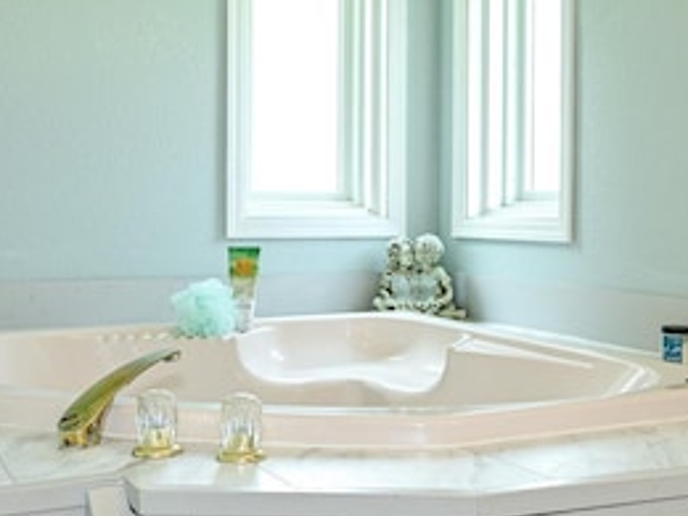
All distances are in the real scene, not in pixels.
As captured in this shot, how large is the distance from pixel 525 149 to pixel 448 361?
0.81 metres

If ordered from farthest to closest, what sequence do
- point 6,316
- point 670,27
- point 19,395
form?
point 6,316
point 670,27
point 19,395

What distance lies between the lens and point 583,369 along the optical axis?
225 centimetres

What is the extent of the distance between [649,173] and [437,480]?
1.35m

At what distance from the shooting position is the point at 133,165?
304 centimetres

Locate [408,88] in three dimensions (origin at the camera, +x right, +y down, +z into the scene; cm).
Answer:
(21, -54, 338)

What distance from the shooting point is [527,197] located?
10.3 feet

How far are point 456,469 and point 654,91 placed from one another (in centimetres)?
136

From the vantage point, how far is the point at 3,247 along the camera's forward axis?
115 inches

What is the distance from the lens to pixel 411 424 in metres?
1.59

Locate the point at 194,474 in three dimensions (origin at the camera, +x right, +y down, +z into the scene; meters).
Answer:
(-0.19, 0.28, 1.42)

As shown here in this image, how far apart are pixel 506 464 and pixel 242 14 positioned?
1.99 meters

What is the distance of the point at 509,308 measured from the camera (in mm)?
3048

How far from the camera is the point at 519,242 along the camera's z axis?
118 inches

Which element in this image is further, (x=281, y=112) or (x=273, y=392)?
(x=281, y=112)

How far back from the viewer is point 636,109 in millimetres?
2547

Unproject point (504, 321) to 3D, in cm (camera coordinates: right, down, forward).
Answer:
(46, 18, 307)

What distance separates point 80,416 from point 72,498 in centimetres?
21

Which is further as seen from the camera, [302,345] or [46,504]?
[302,345]

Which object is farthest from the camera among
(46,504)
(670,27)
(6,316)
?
(6,316)

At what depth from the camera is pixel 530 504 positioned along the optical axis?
135cm

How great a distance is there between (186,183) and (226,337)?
54cm

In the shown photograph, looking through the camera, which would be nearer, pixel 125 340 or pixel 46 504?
pixel 46 504
